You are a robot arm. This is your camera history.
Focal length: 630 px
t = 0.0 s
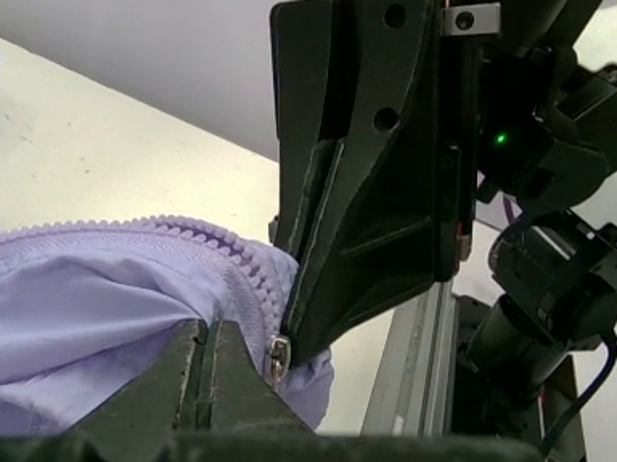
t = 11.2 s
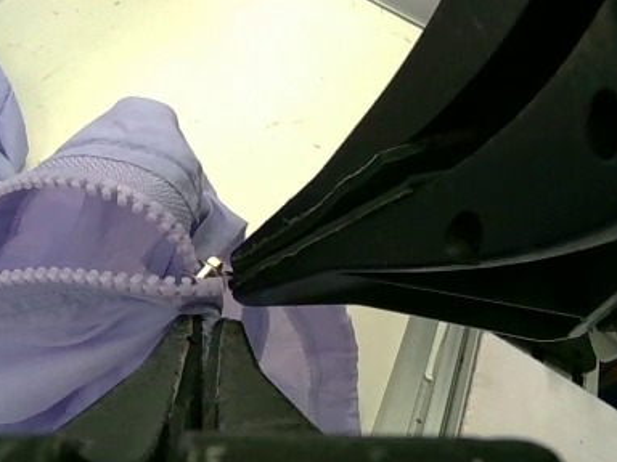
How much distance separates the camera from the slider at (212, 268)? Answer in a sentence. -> In this image, the depth of the slider at (212, 268) is roughly 15.1 centimetres.
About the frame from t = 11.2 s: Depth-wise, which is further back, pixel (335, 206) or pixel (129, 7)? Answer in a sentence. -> Of pixel (335, 206) and pixel (129, 7), the more remote from the camera is pixel (129, 7).
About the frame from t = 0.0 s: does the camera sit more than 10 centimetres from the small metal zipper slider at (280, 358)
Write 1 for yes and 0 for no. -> 1
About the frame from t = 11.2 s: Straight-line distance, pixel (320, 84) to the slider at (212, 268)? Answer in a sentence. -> Pixel (320, 84) and the slider at (212, 268) sit about 39.6 centimetres from each other.
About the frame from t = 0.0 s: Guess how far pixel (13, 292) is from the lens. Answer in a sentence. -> The z-distance from the camera to pixel (13, 292) is 14.8 centimetres.
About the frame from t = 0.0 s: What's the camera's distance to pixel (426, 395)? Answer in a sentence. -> Pixel (426, 395) has a depth from the camera of 47.6 centimetres.
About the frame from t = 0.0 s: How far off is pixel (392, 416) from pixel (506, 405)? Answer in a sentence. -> The distance from pixel (506, 405) to pixel (392, 416) is 10.0 centimetres.
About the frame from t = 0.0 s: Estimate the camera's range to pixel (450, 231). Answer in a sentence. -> Pixel (450, 231) is at a depth of 22.6 centimetres.
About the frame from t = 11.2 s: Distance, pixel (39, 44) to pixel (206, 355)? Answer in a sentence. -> The 3D distance between pixel (39, 44) and pixel (206, 355) comes to 39.3 centimetres.
